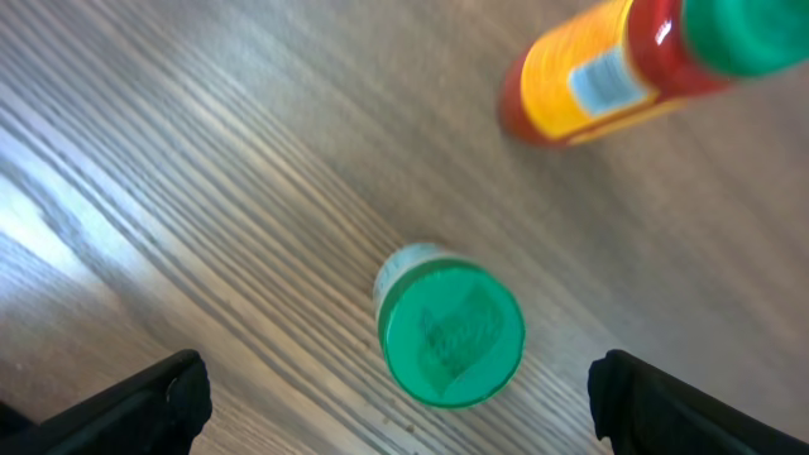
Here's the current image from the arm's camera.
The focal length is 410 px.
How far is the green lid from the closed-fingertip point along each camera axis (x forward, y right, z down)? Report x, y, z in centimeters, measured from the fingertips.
(8.8, 2.2, 1.3)
